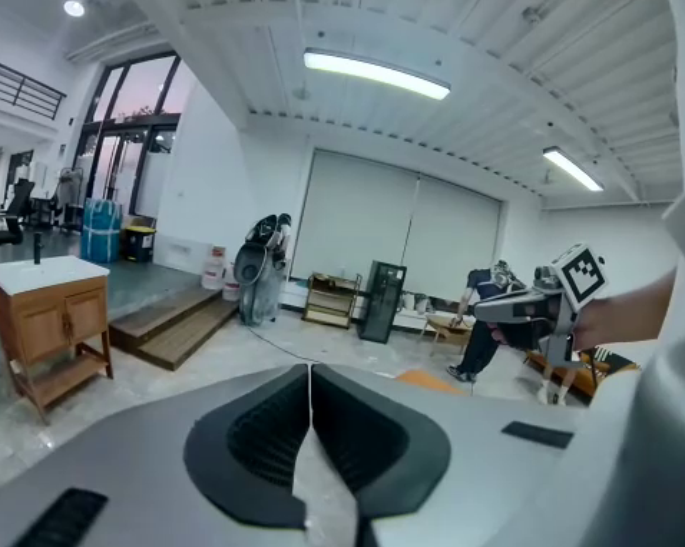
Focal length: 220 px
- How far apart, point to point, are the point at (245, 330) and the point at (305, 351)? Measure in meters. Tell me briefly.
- As the crow flies, the point at (245, 330) to the point at (305, 351) is 0.722 m.
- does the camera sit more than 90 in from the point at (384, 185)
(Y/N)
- Y
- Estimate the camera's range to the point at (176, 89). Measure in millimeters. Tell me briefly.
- The distance between the lens and the point at (176, 89) is 2542 mm.
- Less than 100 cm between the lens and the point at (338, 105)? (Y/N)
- N
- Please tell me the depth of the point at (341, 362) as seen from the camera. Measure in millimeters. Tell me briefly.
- Seen from the camera, the point at (341, 362) lies at a depth of 2139 mm.
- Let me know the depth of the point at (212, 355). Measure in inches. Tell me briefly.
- The z-distance from the camera to the point at (212, 355) is 63.0 in.
